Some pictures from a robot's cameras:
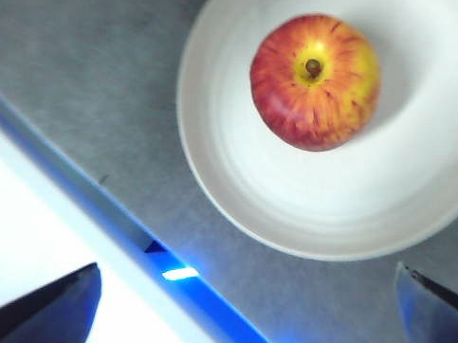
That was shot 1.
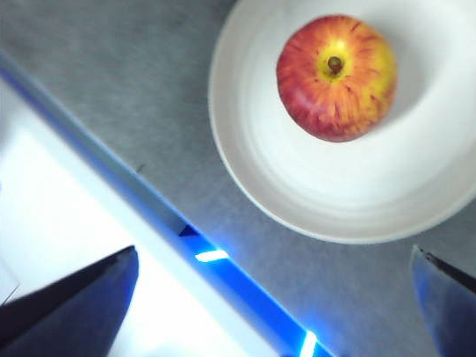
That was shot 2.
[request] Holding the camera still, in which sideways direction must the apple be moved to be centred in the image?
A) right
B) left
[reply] B)
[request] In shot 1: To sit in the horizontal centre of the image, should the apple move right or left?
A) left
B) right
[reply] A)
